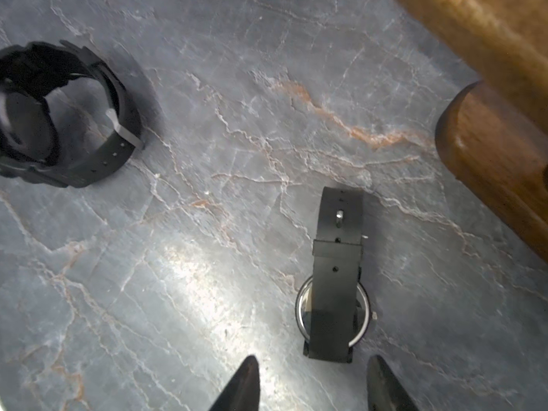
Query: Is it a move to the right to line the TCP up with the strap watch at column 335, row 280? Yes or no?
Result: Yes.
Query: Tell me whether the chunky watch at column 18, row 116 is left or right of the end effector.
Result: left
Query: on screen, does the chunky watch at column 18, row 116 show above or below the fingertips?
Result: Above.
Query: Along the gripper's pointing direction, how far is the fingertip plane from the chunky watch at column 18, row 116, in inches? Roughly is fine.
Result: 3
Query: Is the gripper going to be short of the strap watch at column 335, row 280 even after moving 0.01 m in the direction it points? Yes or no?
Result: Yes.
